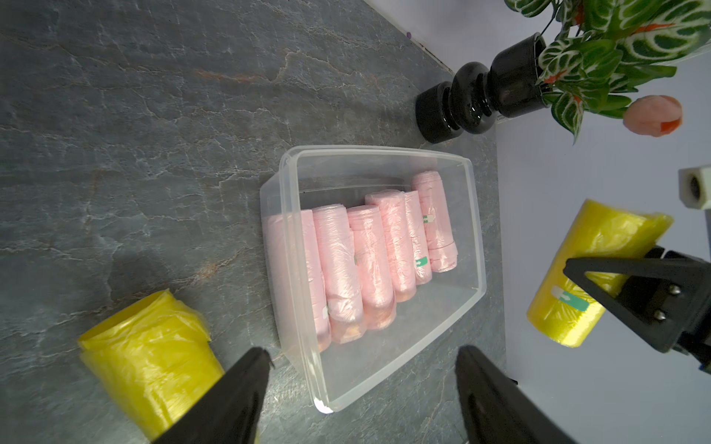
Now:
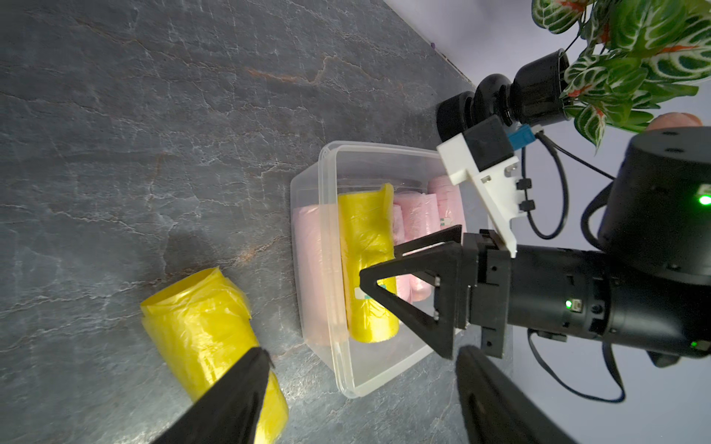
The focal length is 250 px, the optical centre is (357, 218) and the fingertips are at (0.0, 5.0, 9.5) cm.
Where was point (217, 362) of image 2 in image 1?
[168, 395]
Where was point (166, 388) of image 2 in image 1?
[119, 423]
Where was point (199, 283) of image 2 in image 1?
[143, 311]
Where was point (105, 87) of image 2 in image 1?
[23, 101]
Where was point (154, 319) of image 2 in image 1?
[91, 355]
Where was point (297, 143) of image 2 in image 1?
[259, 147]
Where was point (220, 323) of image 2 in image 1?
[169, 352]
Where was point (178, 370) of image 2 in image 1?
[124, 406]
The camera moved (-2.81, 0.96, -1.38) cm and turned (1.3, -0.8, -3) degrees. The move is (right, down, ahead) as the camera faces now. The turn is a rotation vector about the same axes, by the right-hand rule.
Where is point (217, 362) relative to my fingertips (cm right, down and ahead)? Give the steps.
Match in image 1: (168, 395)
Lens distortion: small
With the camera's turn undone = (168, 395) rotated by (-1.3, 0.8, 3) degrees = (161, 392)
Disparity in x = 161 - 217 = -56 px
Pixels from centre = 161 - 357 = -196 px
Depth = (focal length * move right - pixels from centre * move ahead) / disparity = (250 * (-2.81) - (-196) * (-1.38)) / (-56) = (-702.5 - 270.48) / (-56) = -972.98 / (-56) = 17.4 cm
Right of the camera ~ -9.8 cm
Down from the camera ~ 9.4 cm
From the fingertips = (right, down, depth) - fingertips = (-9.8, 9.4, 17.4) - (0.0, 5.0, 9.5) = (-9.8, 4.4, 7.9) cm
Between the fingers? no
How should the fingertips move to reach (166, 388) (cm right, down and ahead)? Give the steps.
Match in image 1: (119, 423)
Lens distortion: small
With the camera's turn undone = (119, 423) rotated by (-1.3, 0.8, 3) degrees = (111, 417)
Disparity in x = 111 - 166 = -55 px
Pixels from centre = 111 - 357 = -246 px
Depth = (focal length * move right - pixels from centre * move ahead) / disparity = (250 * (-2.81) - (-246) * (-1.38)) / (-55) = (-702.5 - 339.48) / (-55) = -1041.98 / (-55) = 18.9 cm
Right of the camera ~ -14.6 cm
Down from the camera ~ 12.1 cm
From the fingertips = (right, down, depth) - fingertips = (-14.6, 12.1, 18.9) - (0.0, 5.0, 9.5) = (-14.6, 7.1, 9.4) cm
Between the fingers? no
